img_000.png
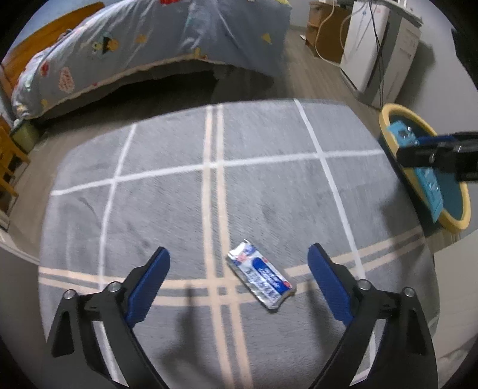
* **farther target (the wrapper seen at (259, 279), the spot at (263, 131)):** The spot at (263, 131)
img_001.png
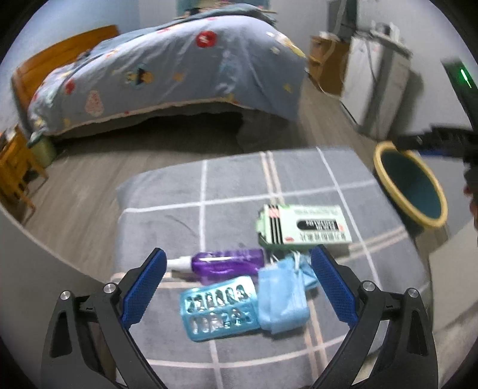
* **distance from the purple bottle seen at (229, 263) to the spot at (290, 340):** 13 cm
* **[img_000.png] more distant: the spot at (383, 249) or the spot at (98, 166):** The spot at (98, 166)
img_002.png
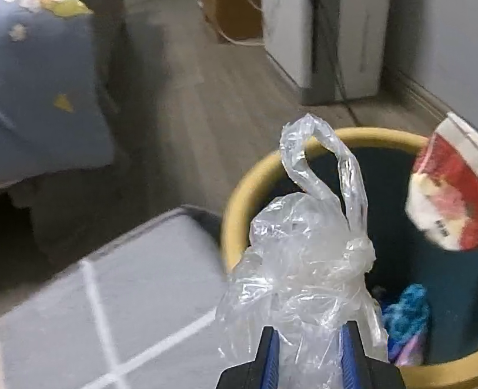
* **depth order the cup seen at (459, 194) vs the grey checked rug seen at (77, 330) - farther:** The grey checked rug
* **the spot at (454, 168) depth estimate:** 22 cm
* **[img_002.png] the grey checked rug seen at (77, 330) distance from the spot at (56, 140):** 36 cm
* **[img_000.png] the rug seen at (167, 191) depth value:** 18 cm
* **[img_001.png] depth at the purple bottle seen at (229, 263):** 21 cm
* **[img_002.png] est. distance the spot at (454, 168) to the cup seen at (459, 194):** 2 cm
